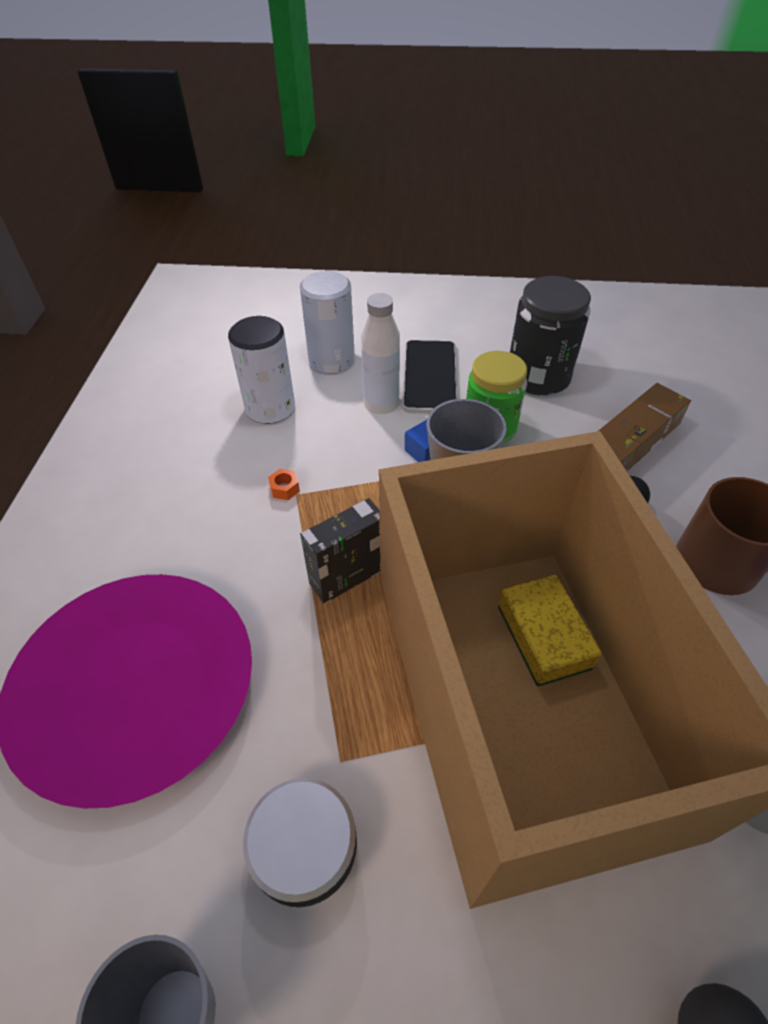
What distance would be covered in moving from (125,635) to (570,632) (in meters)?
0.426

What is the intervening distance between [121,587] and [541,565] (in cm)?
43.4

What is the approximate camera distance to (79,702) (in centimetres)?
57.1

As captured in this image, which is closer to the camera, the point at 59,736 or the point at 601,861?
the point at 601,861

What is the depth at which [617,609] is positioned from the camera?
55.2 centimetres

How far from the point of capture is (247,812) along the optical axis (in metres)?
0.514

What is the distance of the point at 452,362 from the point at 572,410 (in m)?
0.178

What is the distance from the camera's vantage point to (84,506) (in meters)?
0.725

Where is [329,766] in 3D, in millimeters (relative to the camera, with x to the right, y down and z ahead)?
(-47, 218, 537)

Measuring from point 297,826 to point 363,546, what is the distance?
249mm

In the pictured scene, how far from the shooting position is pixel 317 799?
48.7cm

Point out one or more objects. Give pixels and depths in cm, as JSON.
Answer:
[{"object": "sponge", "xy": [548, 630], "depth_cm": 57.7}, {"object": "plate", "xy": [124, 691], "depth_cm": 57.7}]

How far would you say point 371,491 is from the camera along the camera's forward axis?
73.5 cm

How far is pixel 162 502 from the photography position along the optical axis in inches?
28.65

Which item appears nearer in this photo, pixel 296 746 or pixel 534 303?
pixel 296 746

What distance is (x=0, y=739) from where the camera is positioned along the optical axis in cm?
53.5

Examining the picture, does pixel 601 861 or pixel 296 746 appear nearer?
pixel 601 861

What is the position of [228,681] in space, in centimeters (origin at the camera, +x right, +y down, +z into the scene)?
(-14.2, 15.5, 57.3)
